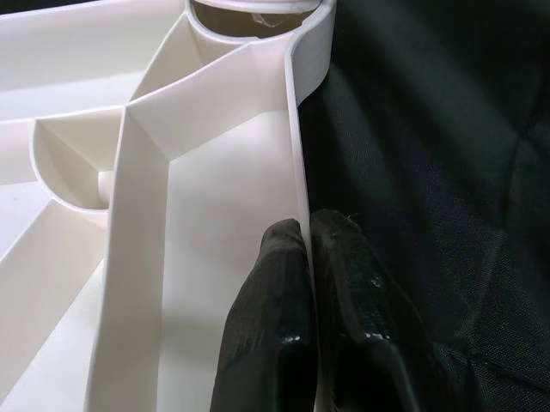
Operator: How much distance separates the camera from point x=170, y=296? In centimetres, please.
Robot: 12.7
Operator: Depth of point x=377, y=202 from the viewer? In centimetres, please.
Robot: 13.1
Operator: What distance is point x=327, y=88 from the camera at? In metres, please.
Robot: 0.161
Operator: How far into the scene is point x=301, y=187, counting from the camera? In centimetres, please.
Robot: 10.1
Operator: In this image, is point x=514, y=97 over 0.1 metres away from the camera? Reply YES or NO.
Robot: YES
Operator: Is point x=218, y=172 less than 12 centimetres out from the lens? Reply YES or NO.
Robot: NO
